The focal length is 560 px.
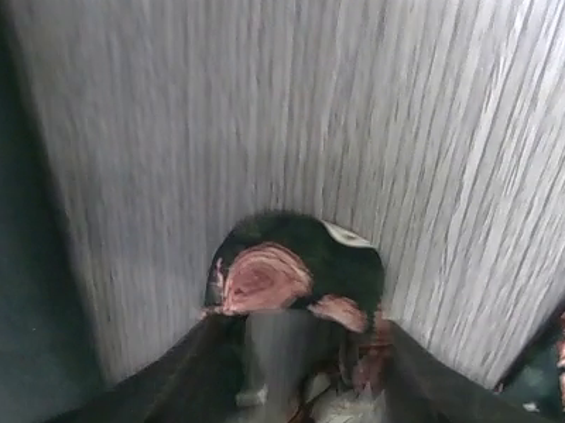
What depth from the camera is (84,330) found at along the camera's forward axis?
0.547 ft

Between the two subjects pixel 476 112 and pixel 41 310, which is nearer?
pixel 476 112

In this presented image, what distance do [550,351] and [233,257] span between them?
0.10 metres

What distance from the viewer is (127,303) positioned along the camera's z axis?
16.5 centimetres

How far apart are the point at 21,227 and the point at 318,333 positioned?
3.22 inches

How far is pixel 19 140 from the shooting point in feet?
0.44

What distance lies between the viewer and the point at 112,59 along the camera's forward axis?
0.13m

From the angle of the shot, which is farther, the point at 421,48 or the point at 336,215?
the point at 336,215

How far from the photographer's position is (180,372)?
0.10 meters

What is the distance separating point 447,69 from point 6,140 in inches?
3.93

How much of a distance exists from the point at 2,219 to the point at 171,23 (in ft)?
0.21

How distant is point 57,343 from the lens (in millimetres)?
159

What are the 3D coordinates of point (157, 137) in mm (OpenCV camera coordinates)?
(-30, -17, 136)

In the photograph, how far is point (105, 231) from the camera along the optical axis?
152 mm

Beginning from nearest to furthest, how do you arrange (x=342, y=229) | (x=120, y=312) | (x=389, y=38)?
(x=389, y=38)
(x=342, y=229)
(x=120, y=312)

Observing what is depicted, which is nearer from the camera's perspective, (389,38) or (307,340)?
(389,38)

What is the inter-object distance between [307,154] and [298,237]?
0.066 ft

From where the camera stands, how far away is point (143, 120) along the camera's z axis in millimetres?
134

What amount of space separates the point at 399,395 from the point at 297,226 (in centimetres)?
4.7

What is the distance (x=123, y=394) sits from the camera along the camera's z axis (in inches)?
3.46

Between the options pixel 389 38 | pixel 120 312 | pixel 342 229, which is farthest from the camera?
pixel 120 312

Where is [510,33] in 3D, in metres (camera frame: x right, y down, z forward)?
(0.048, -0.037, 0.115)

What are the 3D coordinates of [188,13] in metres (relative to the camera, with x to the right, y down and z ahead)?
(-0.019, -0.041, 0.121)
